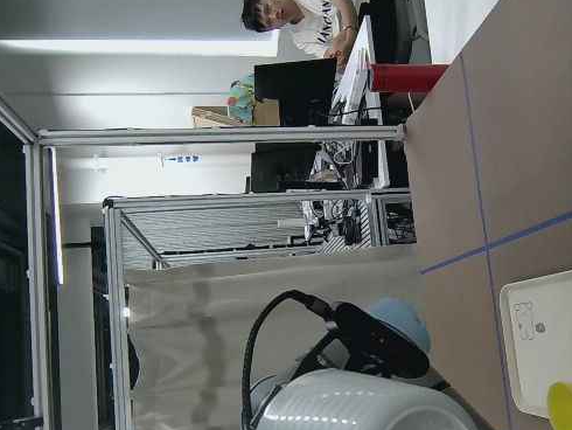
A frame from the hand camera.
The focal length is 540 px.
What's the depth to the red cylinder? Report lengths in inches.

50.8

